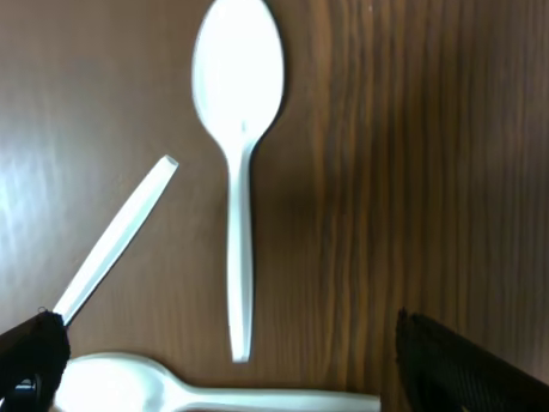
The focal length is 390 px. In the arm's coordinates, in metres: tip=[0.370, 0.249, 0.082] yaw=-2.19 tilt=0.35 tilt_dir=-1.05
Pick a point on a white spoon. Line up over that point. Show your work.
White spoon: pixel (237, 53)
Where the gripper would land: (196, 240)
Offset right in the image ≈ 0.019 m
Offset up in the image ≈ 0.086 m
Image right, in the arm's axes = (cos(yaw), sin(yaw)) = (cos(-2.19), sin(-2.19)) = (-0.580, -0.814)
Image up, in the arm's axes = (-sin(yaw), cos(yaw)) = (0.814, -0.580)
Move = offset right × image right + offset up × image up = 0.019 × (-0.580, -0.814) + 0.086 × (0.814, -0.580) = (0.059, -0.065) m
Goal = tip + move = (0.370, 0.249) + (0.059, -0.065) = (0.429, 0.184) m
Length of the move = √(0.059² + (-0.065)²) = 0.088 m
Lined up already (within 0.02 m)? 0.088 ≥ 0.02, so no
